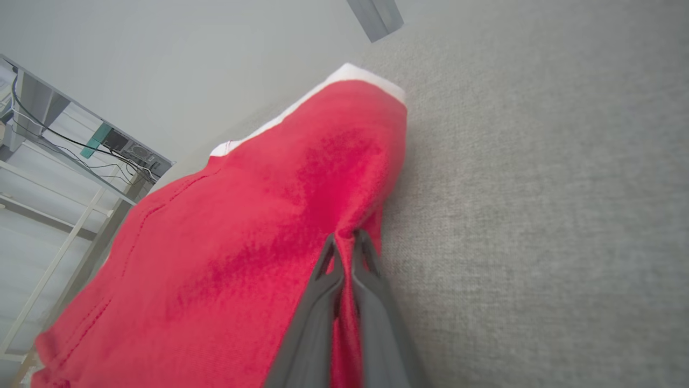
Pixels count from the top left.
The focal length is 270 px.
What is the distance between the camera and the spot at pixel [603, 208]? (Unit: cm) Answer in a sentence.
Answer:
It's about 7.4 cm away.
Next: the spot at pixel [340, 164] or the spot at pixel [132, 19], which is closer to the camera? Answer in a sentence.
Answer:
The closer one is the spot at pixel [340, 164].
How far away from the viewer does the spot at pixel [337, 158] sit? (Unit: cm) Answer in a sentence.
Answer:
That's 10.2 cm.
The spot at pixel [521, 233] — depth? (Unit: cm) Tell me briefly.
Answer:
8.4 cm from the camera.
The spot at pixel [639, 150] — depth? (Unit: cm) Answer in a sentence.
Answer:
It's 7.5 cm away.
